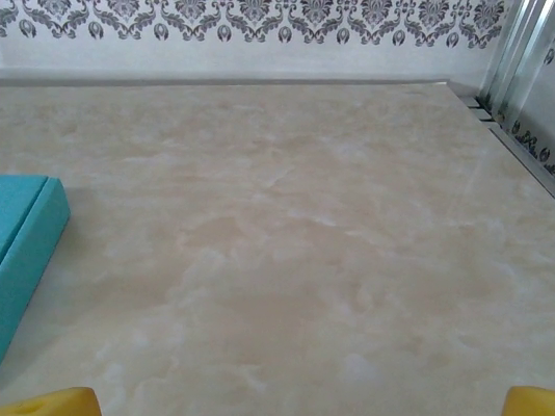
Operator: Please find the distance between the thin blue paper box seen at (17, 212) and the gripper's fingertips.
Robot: Right now, the thin blue paper box is 0.201 m from the gripper tips.
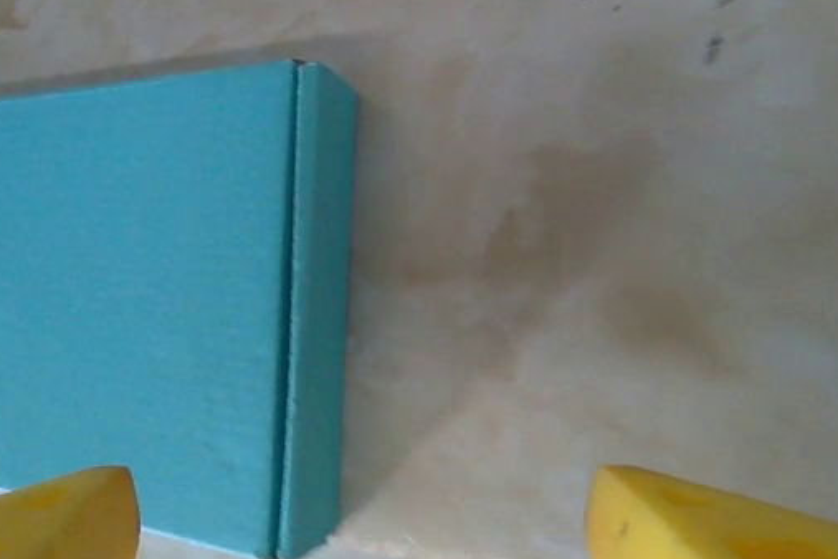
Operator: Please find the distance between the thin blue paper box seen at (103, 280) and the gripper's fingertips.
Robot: Right now, the thin blue paper box is 0.131 m from the gripper tips.
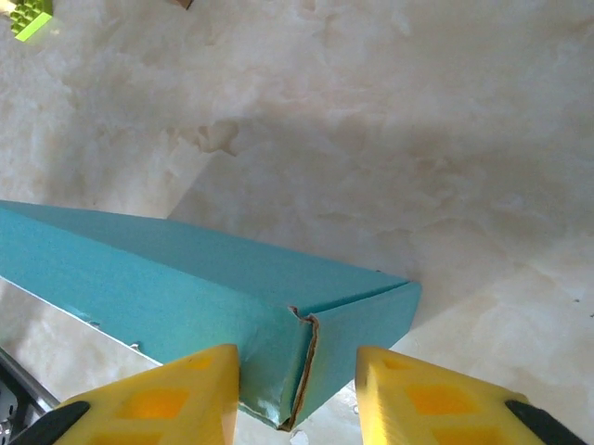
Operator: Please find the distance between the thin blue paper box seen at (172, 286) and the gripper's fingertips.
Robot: Right now, the thin blue paper box is 0.044 m from the gripper tips.
